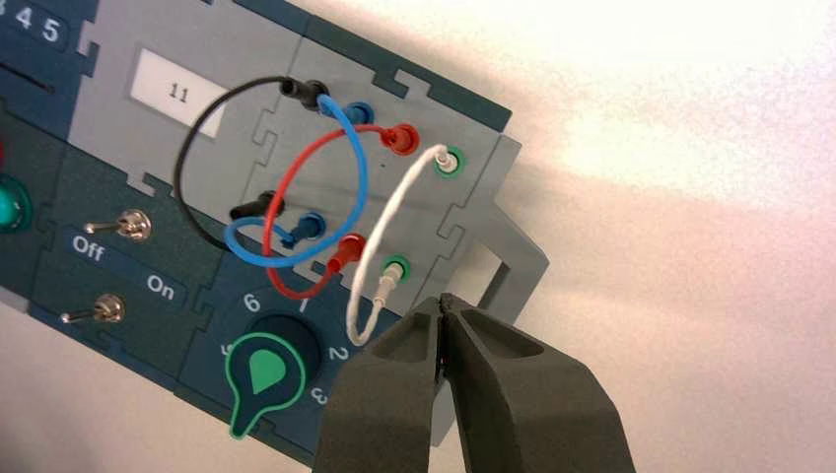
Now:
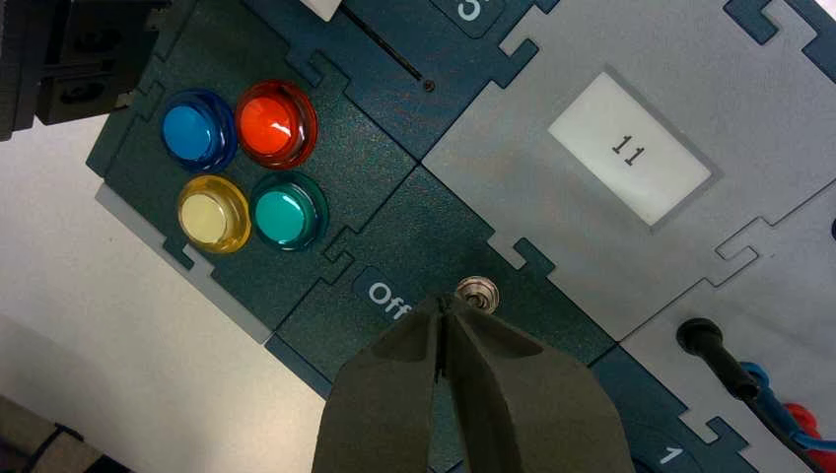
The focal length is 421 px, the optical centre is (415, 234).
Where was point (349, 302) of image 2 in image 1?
[65, 257]
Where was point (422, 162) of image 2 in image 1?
[67, 141]
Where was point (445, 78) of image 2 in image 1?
[57, 81]
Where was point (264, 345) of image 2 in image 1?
[28, 313]
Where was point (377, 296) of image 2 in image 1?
[79, 246]
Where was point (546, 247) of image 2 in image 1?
[161, 174]
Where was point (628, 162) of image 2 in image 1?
[182, 100]
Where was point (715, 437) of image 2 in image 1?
[321, 277]
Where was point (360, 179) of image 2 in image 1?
[37, 166]
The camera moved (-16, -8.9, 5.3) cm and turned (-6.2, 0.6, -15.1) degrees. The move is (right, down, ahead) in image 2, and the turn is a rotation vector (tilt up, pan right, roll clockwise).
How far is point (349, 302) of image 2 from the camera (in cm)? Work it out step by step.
In image 1: (65, 257)
Lens distortion: small
With the camera's turn undone = (65, 257) rotated by (6.2, -0.6, 15.1) degrees = (66, 117)
Parallax in x = 66 - 349 = -283 px
Pixels from centre = 66 - 415 = -349 px
Depth = (focal length * move right - pixels from centre * move ahead) / parallax = (421 * (-16) - (-349) * 5.3) / (-283) = (-6736 - (-1849.7)) / (-283) = -4886.3 / (-283) = 17.3 cm
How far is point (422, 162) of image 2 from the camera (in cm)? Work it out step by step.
In image 1: (67, 141)
Lens distortion: small
With the camera's turn undone = (67, 141) rotated by (6.2, -0.6, 15.1) degrees = (89, -3)
Parallax in x = 89 - 422 = -333 px
Pixels from centre = 89 - 415 = -326 px
Depth = (focal length * move right - pixels from centre * move ahead) / parallax = (421 * (-16) - (-326) * 5.3) / (-333) = (-6736 - (-1727.8)) / (-333) = -5008.2 / (-333) = 15.0 cm
